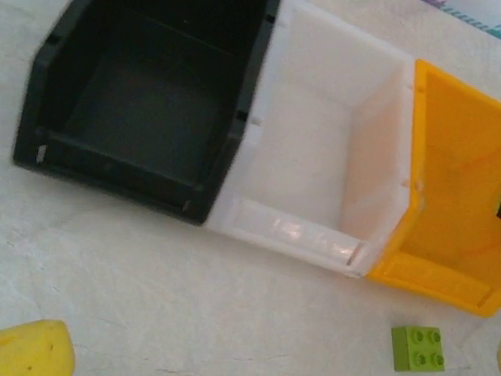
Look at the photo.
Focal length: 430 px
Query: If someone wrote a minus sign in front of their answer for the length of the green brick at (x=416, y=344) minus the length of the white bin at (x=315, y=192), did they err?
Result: no
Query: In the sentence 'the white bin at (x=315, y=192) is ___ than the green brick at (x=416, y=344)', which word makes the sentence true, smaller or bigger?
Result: bigger
